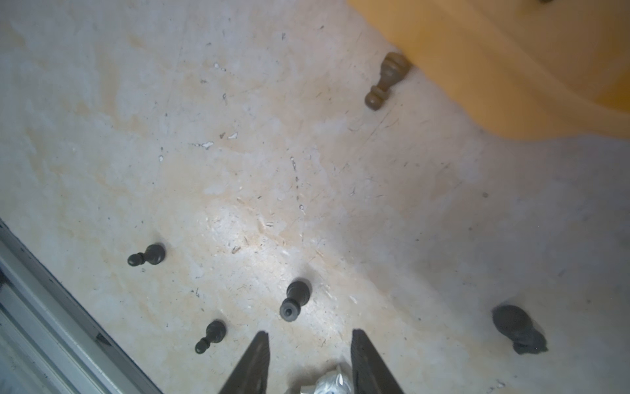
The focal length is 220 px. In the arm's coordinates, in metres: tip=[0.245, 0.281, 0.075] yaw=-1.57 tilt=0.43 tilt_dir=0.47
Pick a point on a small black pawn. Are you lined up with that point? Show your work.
Small black pawn: at (215, 330)
Where the gripper would land: (330, 276)
Offset right in the picture ≈ -0.089 m
Offset up in the picture ≈ -0.046 m
Picture right, in the arm's axes = (cos(yaw), sin(yaw)) = (cos(-1.57), sin(-1.57)) = (0.001, -1.000)
Picture up, in the arm's axes = (-sin(yaw), cos(yaw)) = (1.000, 0.001)
Move = offset right · picture right + offset up · picture up = -0.089 · (0.001, -1.000) + (-0.046) · (1.000, 0.001) = (-0.046, 0.089) m
Target = tip + move = (0.245, 0.281) + (-0.046, 0.089) = (0.199, 0.370) m
Distance to move = √((-0.046)² + 0.089²) = 0.100 m
Lined up (within 0.02 m)? 0.100 ≥ 0.02, so no
